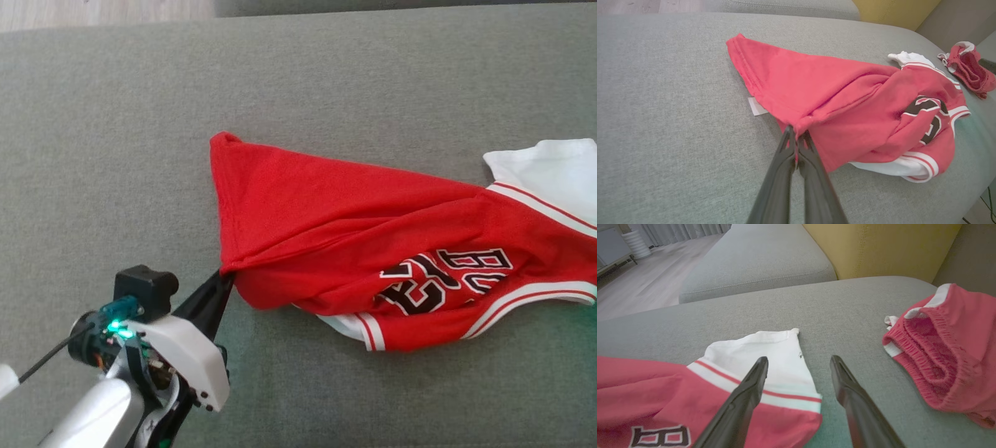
For this photo, is the small white tag at (756, 106) or pixel (738, 143) closer to the camera?
A: the small white tag at (756, 106) B: pixel (738, 143)
B: pixel (738, 143)
Distance from the small white tag at (756, 106) to pixel (916, 174)?
A: 0.189 m B: 0.135 m C: 0.069 m D: 0.096 m
A: 0.189 m
If you stretched a string from pixel (858, 132) straight to pixel (844, 194), how long would it be?
A: 0.073 m B: 0.035 m
A: 0.073 m
From the viewpoint of this shot, is pixel (671, 167) under 0.06 m away?
A: No B: Yes
A: No
Give me the direct distance from pixel (671, 167) to pixel (738, 143).
A: 0.061 m B: 0.293 m C: 0.102 m D: 0.173 m
A: 0.061 m
How far apart, point to point, are pixel (633, 87) and pixel (670, 92)?
A: 0.079 m B: 0.011 m C: 0.021 m D: 0.041 m
D: 0.041 m
